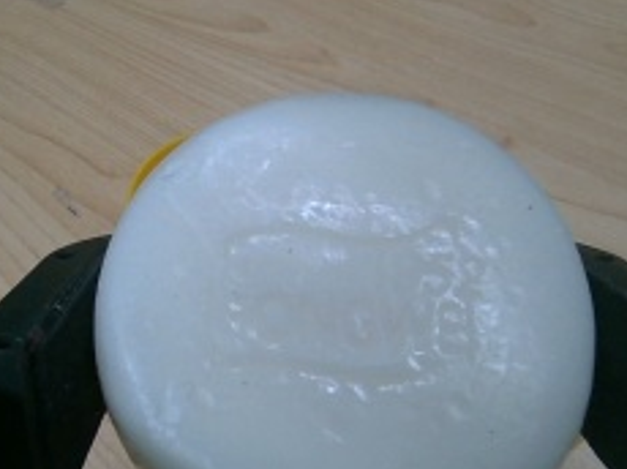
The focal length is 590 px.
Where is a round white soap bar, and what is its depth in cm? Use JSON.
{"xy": [344, 334], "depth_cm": 6.9}
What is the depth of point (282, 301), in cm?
7.0
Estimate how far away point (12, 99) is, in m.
0.266
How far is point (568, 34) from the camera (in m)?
0.236
